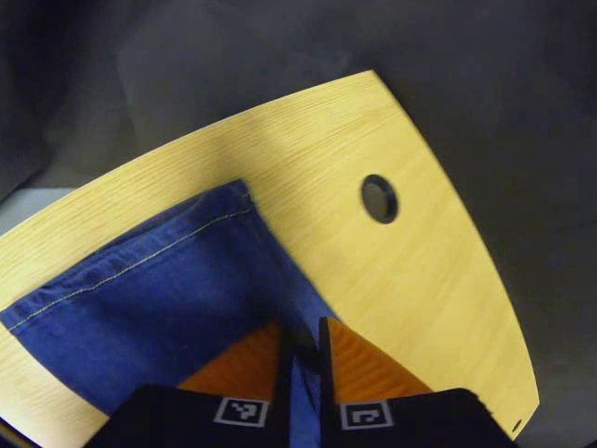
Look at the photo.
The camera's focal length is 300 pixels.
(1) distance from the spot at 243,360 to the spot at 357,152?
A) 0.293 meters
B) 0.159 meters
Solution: A
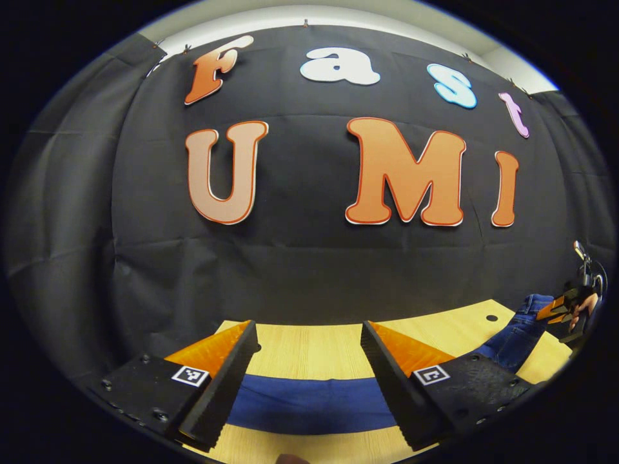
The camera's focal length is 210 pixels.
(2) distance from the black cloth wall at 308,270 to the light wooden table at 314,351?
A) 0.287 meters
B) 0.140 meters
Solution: A
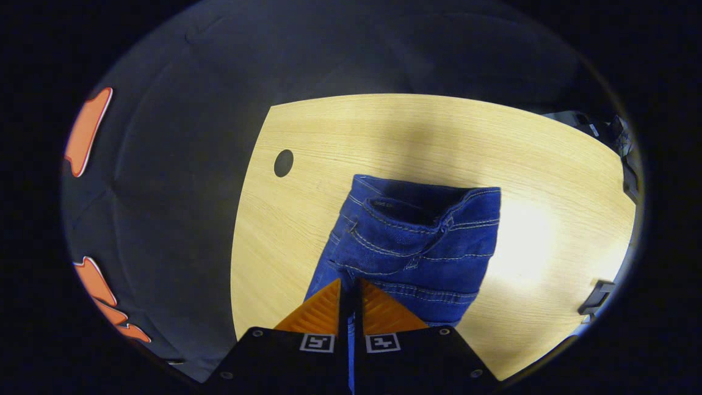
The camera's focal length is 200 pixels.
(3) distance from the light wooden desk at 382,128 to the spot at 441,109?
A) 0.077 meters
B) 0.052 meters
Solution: A
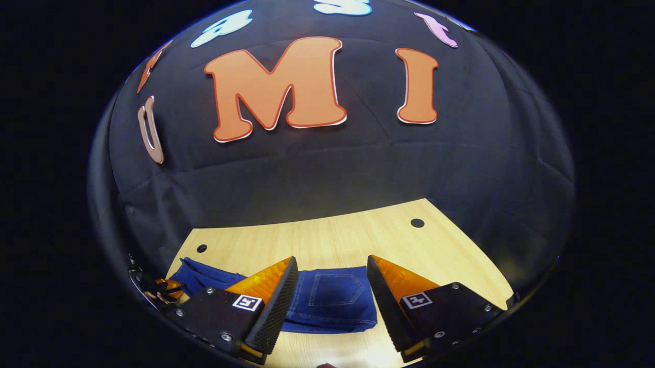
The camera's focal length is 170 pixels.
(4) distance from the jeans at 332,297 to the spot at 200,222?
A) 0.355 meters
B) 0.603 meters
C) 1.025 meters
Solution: B
